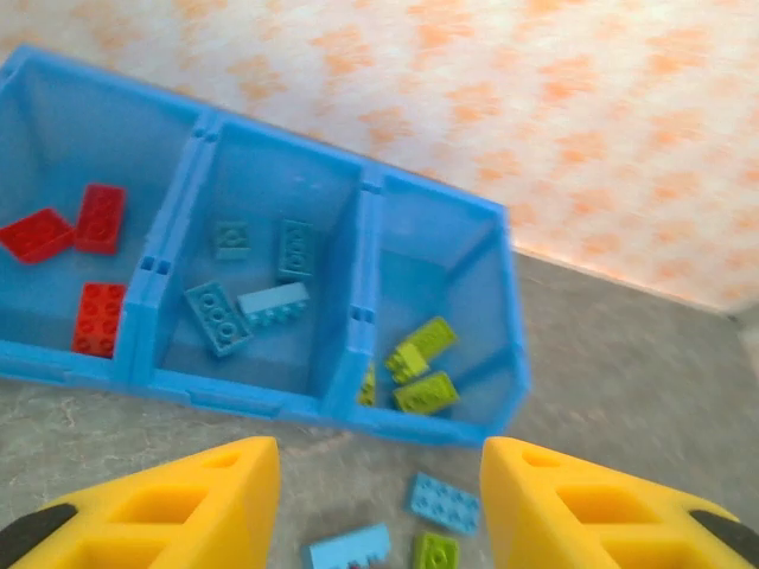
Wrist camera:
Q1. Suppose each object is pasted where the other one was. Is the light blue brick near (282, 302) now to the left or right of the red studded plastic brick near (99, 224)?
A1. left

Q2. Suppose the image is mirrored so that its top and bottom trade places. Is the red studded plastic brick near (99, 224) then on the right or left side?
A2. left

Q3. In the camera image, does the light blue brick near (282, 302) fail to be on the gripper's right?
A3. yes

